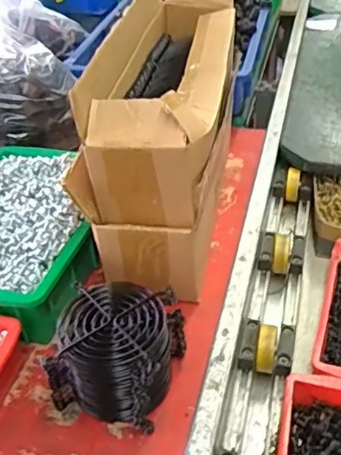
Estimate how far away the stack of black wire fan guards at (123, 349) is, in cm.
47.5
